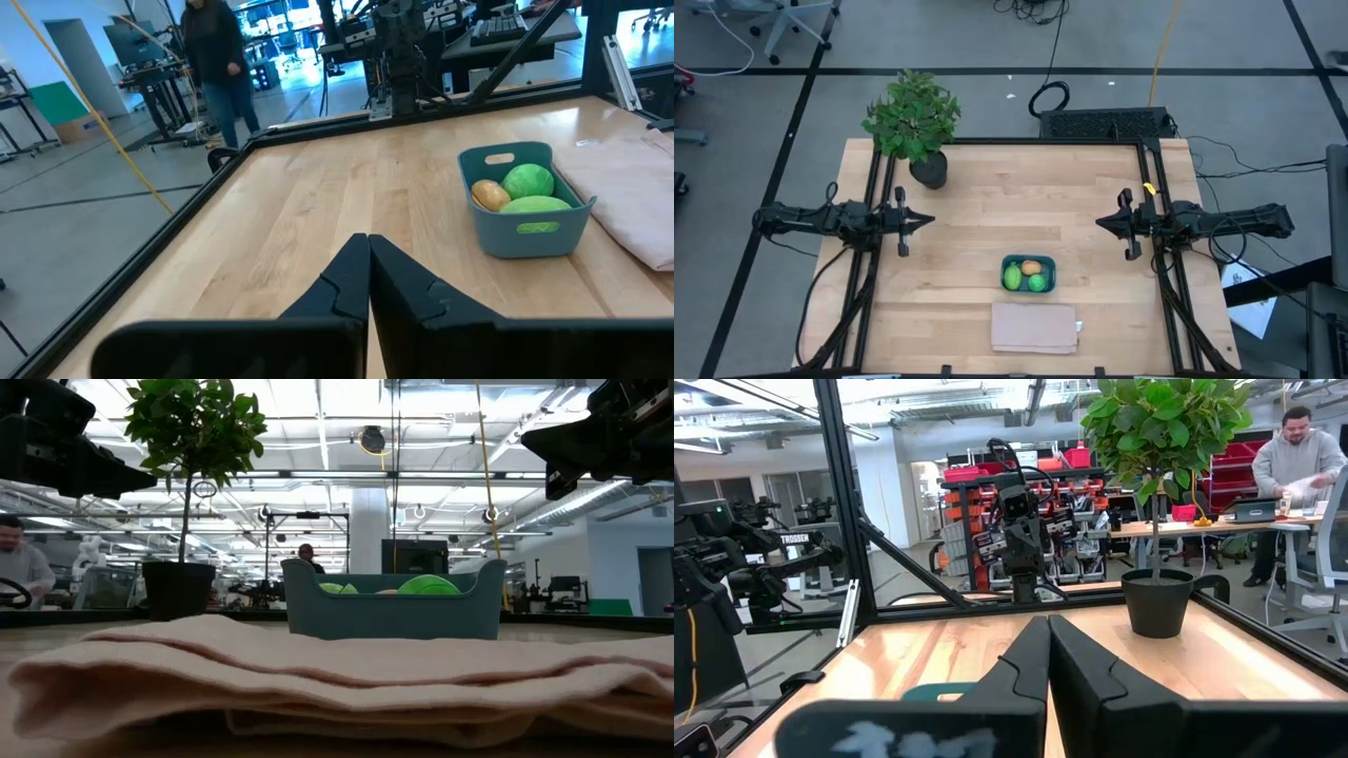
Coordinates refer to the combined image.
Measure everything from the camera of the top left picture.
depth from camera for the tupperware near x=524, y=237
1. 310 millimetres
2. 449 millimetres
1. 310 millimetres

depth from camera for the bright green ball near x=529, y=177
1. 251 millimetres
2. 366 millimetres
2. 366 millimetres

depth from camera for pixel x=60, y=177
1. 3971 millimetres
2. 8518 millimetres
1. 3971 millimetres

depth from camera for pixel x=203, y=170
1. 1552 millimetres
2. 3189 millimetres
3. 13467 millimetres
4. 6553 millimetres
2. 3189 millimetres

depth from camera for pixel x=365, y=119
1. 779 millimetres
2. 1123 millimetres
1. 779 millimetres

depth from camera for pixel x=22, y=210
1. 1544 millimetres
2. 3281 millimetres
2. 3281 millimetres

